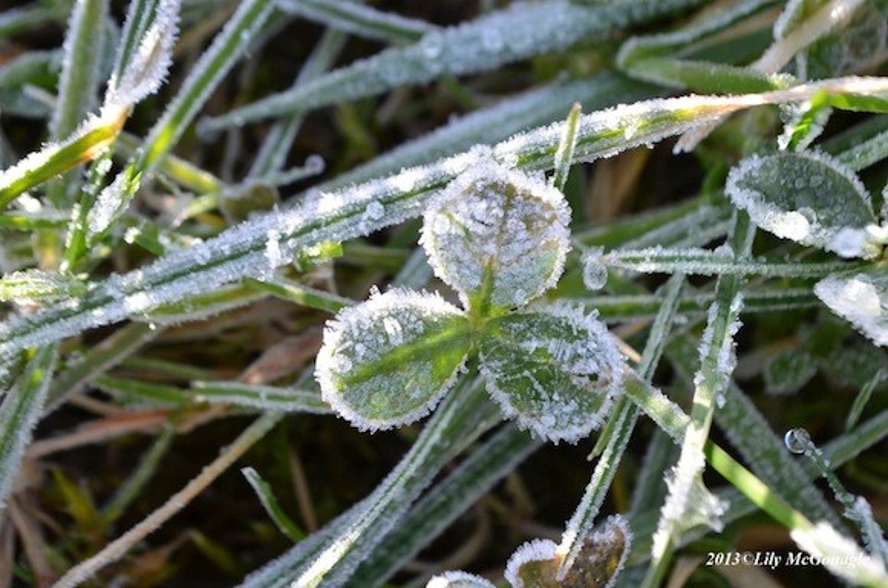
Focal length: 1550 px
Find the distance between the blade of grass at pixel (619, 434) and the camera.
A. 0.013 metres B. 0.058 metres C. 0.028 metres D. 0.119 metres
D.
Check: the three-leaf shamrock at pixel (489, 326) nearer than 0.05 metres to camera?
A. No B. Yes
A.
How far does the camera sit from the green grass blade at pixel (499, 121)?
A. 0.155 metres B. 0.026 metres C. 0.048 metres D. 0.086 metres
A.
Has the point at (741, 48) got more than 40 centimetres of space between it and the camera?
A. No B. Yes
A.
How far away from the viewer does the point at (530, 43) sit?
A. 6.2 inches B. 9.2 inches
A.
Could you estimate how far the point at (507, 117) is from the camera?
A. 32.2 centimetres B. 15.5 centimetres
B.
